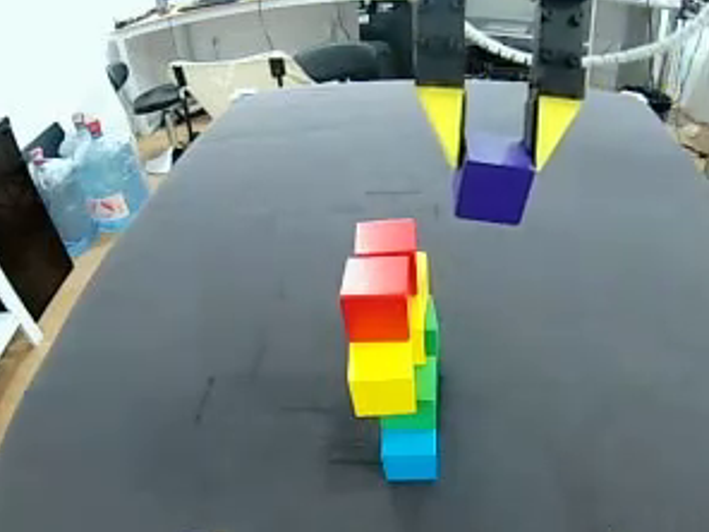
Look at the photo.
- Where along the depth axis is the point at (x=255, y=39), counting from the camera (metres)?
- 2.94 meters
- Please identify which of the point at (x=542, y=92) and the point at (x=58, y=317) is nearest the camera.
- the point at (x=542, y=92)
- what depth is the point at (x=295, y=293) at
(in metres)
- 0.41 meters
